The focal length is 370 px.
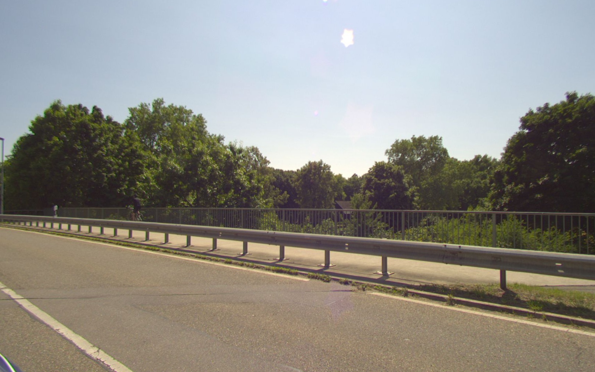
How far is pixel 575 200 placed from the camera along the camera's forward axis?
89.3 ft

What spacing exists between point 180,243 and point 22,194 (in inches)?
1601

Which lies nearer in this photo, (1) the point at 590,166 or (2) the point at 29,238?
(2) the point at 29,238

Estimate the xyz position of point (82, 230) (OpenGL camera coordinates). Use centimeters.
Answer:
(-1040, -209, -1793)

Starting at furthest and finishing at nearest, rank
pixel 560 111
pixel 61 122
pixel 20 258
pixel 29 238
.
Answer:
pixel 61 122
pixel 560 111
pixel 29 238
pixel 20 258

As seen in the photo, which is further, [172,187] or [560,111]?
[560,111]

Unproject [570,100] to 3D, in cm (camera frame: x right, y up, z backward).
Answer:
(2407, 735, -3181)

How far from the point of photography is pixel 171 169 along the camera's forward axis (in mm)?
23085

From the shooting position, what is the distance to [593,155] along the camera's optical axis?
1077 inches

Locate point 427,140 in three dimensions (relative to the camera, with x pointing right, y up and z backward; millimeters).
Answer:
(26775, 8976, -74947)

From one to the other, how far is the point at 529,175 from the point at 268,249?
28481 millimetres

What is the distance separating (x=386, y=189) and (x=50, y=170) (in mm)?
34846

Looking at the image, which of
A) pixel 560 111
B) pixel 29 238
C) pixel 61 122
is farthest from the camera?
pixel 61 122

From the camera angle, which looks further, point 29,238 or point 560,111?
point 560,111

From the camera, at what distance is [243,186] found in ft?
80.7

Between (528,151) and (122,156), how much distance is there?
3930 centimetres

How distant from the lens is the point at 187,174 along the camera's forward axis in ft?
82.5

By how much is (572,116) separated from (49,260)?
3598cm

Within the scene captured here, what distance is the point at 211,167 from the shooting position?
24207mm

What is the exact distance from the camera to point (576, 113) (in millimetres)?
29453

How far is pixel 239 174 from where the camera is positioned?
26171mm

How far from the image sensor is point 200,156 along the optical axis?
2536cm

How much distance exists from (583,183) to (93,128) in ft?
145
